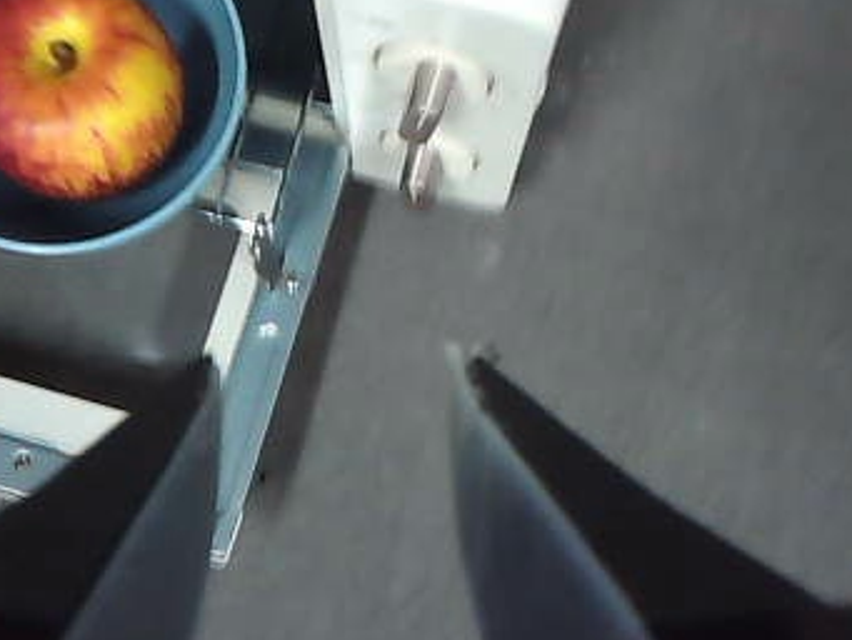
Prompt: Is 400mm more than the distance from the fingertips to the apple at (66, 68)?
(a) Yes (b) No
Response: a

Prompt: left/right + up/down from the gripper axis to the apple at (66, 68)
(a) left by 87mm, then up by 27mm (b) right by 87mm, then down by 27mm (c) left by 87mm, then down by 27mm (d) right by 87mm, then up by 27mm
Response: c

